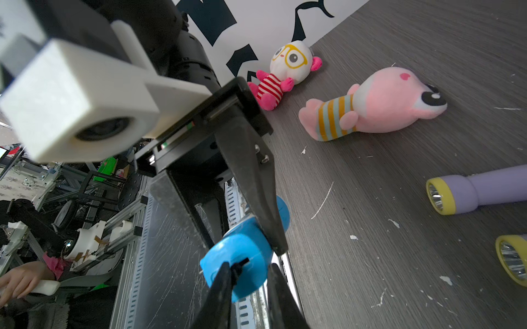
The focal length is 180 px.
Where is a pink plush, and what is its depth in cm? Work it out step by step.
Location: (381, 105)
Opposite edges: (363, 83), (380, 132)
Apparent size = √((380 − 363)² + (132 − 83)²) = 52 px
Physical size ≈ 8.2 cm
Distance from the camera = focal length × physical size ÷ apparent size = 180 × 8.2 ÷ 52 = 28.4 cm
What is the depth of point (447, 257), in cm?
23.2
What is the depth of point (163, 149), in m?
0.136
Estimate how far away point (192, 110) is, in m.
0.134
